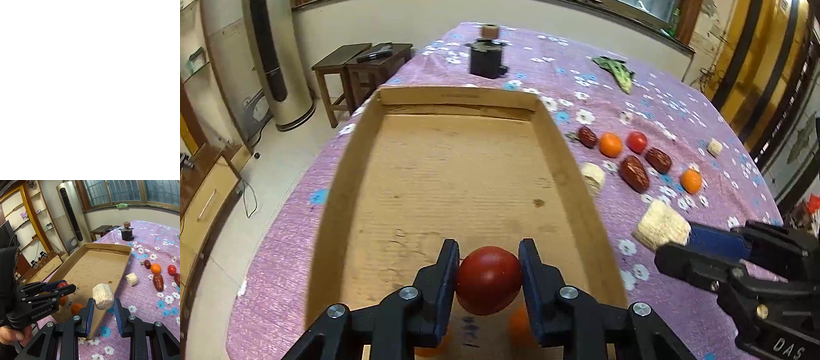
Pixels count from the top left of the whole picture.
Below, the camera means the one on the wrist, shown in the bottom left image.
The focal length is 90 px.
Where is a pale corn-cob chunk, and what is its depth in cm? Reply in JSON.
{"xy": [103, 296], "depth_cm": 11.3}
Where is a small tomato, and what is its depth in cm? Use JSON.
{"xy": [171, 269], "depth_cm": 20.8}
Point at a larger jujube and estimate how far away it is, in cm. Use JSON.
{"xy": [179, 280], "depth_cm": 18.0}
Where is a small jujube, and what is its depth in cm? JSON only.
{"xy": [147, 263], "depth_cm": 25.2}
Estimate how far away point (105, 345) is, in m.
0.146
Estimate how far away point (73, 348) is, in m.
0.042
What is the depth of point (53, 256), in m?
1.558
